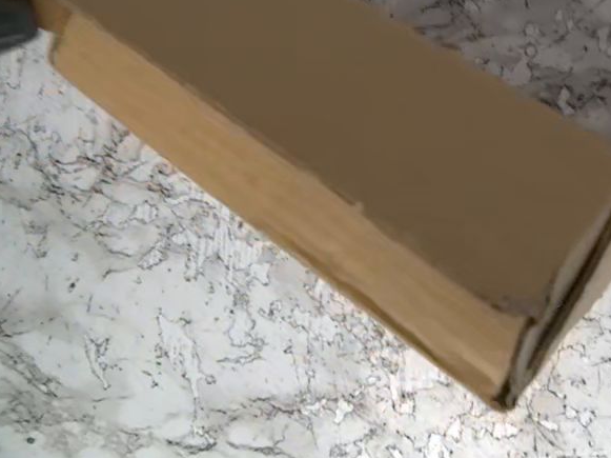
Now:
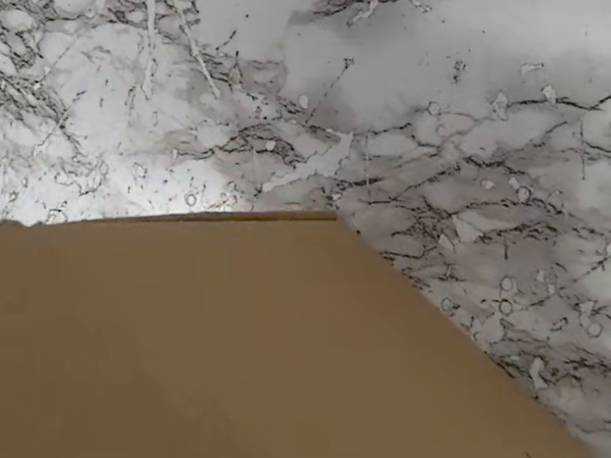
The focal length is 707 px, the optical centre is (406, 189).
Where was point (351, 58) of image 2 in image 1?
out of view
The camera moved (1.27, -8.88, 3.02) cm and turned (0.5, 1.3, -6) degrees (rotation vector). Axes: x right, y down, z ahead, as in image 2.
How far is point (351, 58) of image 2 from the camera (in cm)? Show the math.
Same point in image 1: out of view, so can't triangulate
Depth: about 29.9 cm
